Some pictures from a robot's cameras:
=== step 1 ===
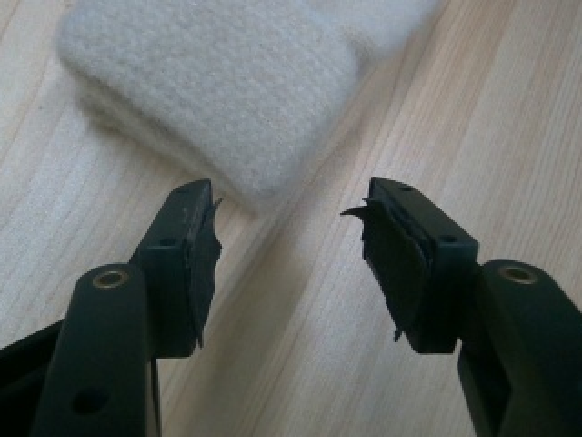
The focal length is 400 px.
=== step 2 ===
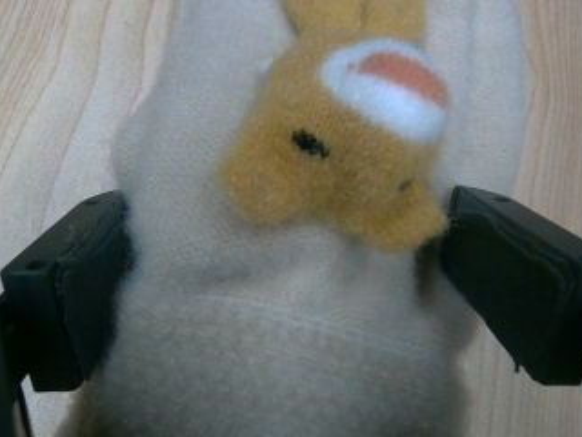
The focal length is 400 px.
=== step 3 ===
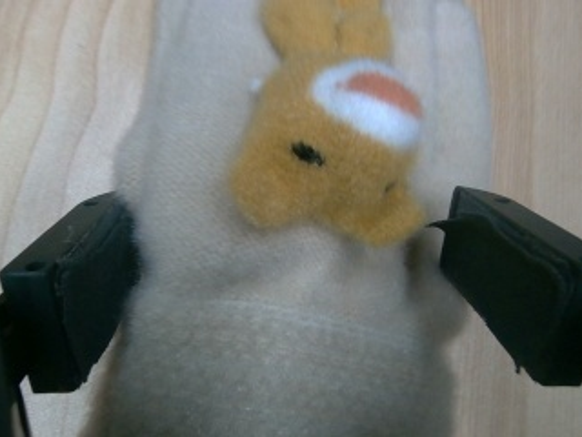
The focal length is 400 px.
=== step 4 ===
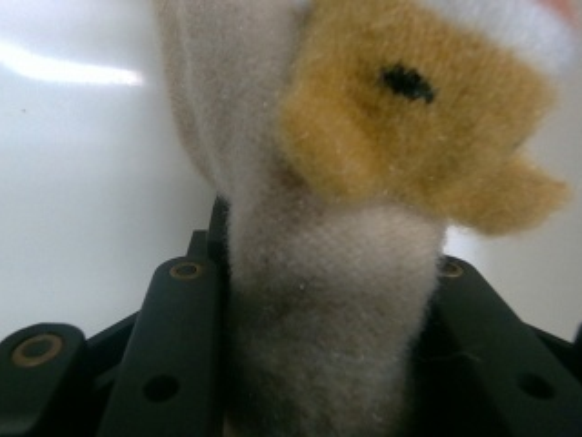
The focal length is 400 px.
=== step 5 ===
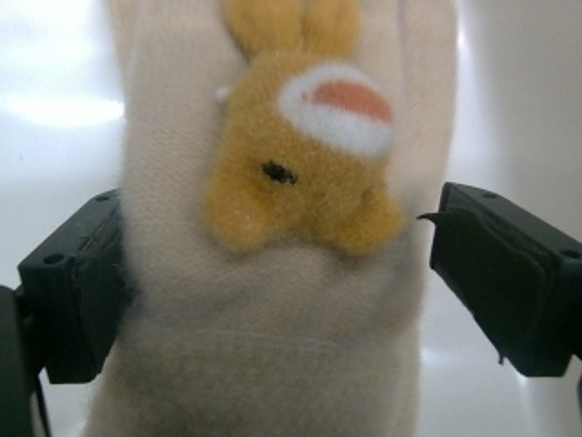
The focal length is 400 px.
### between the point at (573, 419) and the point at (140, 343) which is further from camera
The point at (573, 419)

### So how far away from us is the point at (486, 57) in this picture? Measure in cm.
16.5 cm

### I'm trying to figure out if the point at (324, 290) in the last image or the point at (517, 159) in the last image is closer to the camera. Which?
The point at (324, 290) in the last image

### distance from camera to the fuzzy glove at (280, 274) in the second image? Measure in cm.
7.7 cm

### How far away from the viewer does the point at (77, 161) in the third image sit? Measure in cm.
11.8 cm

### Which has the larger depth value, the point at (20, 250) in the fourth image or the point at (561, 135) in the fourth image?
The point at (561, 135) in the fourth image

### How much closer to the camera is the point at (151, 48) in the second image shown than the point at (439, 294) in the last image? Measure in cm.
2.8 cm

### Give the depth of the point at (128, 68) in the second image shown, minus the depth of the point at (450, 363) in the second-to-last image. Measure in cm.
5.8 cm

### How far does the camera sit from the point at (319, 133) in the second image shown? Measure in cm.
7.7 cm

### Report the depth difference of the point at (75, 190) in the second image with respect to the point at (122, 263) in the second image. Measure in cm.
2.7 cm

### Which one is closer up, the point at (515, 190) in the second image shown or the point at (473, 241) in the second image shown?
The point at (473, 241) in the second image shown

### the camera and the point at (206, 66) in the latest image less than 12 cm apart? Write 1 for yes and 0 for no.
1

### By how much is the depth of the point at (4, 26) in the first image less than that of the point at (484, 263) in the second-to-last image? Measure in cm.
4.2 cm

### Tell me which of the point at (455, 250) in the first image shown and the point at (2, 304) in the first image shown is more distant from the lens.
The point at (2, 304) in the first image shown

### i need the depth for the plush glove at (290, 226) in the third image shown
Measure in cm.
8.5 cm

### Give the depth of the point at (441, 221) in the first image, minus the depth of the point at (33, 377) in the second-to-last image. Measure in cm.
3.4 cm

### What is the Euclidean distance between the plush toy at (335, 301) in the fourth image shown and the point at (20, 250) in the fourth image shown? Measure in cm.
9.9 cm

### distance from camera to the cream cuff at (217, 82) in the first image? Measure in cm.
10.7 cm

